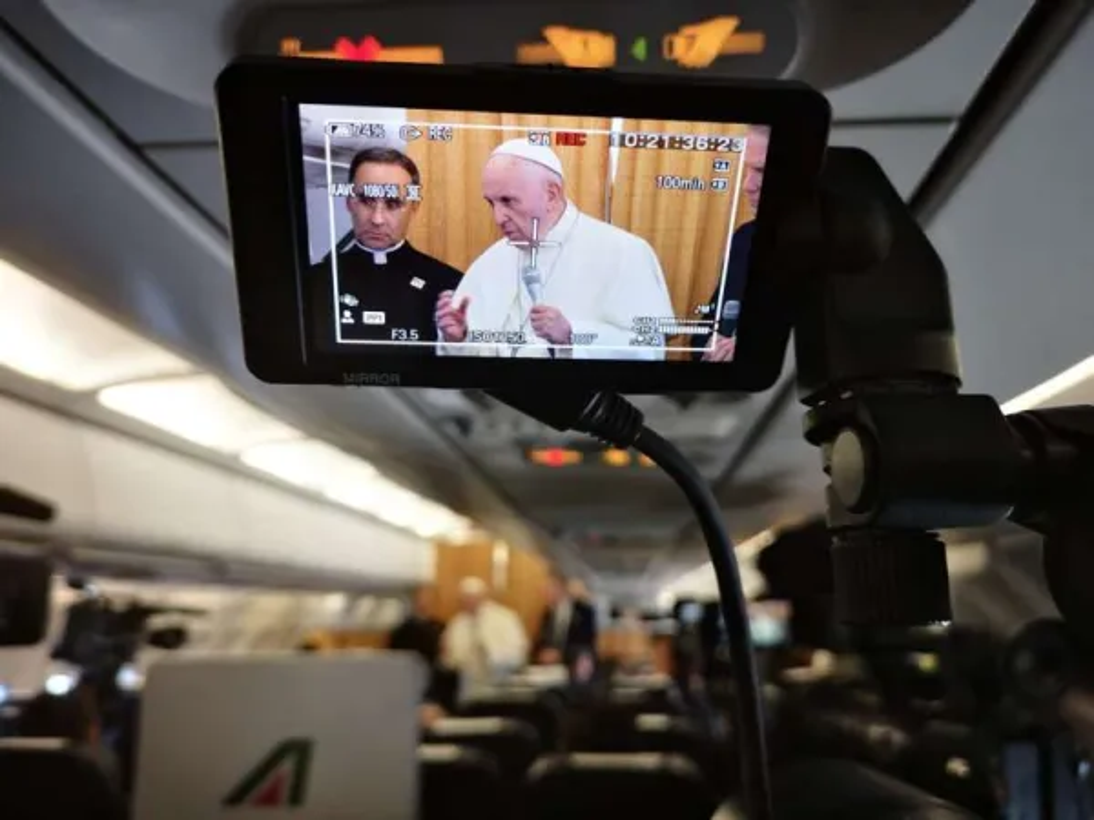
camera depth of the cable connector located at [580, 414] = 28.1 cm.
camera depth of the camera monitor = 28.4 cm.
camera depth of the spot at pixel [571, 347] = 28.1 cm.
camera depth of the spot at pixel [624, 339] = 28.4 cm.
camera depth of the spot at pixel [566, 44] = 35.2 cm.
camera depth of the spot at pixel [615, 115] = 26.8 cm.
